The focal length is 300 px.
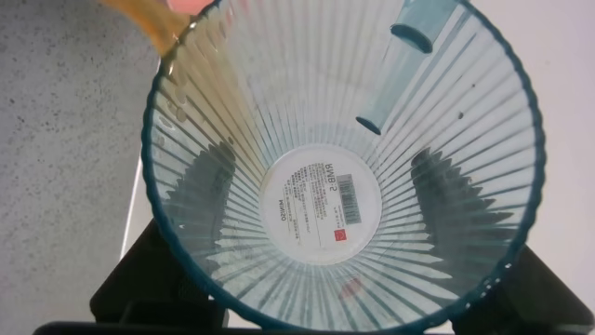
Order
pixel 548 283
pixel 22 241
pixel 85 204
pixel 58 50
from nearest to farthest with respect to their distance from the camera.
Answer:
1. pixel 548 283
2. pixel 58 50
3. pixel 22 241
4. pixel 85 204

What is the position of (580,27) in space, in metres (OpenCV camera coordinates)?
(0.262, -0.132, 0.275)

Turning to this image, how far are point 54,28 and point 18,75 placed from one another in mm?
43

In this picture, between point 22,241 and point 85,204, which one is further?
point 85,204

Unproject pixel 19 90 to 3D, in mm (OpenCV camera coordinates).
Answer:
(-198, -58, 215)

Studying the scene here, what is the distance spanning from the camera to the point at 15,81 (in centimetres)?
20.8

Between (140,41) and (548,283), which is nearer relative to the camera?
(548,283)

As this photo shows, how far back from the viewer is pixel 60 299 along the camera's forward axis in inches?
15.71

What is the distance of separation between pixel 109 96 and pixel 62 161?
3.06 inches

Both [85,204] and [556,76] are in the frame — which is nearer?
[556,76]

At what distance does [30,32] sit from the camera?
0.202 m

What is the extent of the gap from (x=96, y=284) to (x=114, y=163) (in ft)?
0.788

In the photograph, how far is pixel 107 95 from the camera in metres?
0.304

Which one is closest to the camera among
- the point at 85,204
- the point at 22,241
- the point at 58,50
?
the point at 58,50

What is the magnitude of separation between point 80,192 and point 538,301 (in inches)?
15.67

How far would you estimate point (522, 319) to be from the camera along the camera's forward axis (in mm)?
66

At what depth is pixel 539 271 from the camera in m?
0.072

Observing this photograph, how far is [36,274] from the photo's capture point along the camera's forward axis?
32.7 centimetres

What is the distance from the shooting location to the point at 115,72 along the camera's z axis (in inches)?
11.82

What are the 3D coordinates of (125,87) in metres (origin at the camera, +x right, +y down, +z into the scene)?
(-0.185, -0.090, 0.326)

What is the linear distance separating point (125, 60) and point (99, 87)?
0.129ft

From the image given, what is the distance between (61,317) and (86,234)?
5.68 inches

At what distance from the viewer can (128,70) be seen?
318 mm
